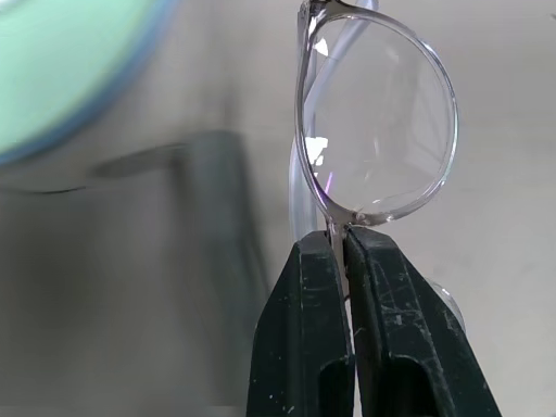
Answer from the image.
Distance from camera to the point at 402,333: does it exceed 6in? no
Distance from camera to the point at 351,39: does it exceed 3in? yes
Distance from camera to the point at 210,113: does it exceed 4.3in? yes
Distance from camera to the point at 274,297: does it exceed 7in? no
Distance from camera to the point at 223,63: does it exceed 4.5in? yes
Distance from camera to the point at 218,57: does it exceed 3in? yes
